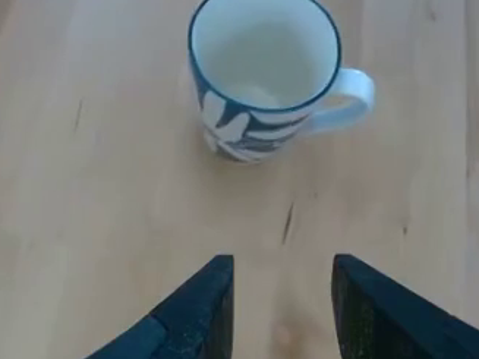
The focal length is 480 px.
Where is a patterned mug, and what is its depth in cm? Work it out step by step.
Position in the image: (264, 38)
Edges: (198, 91), (339, 35)
Apparent size = √((339 - 198)² + (91 - 35)²) = 152 px
Actual size ≈ 8.7 cm
Depth = focal length · actual size / apparent size = 480 · 8.7 / 152 = 27.5 cm
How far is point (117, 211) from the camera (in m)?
0.333
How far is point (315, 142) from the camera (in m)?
0.369
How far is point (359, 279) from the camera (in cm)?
9.1
